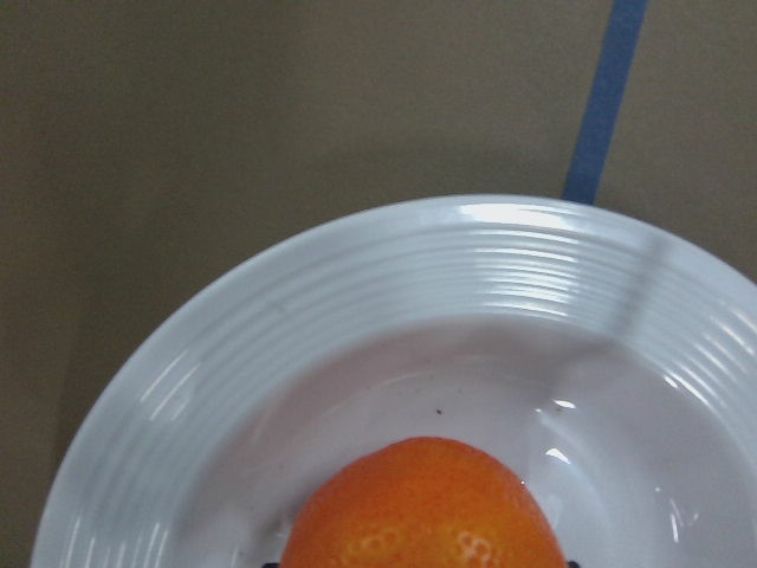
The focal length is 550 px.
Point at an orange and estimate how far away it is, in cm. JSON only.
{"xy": [427, 502], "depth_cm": 11.6}
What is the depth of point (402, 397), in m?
0.152
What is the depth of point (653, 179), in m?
0.163
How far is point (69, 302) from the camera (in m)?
0.158
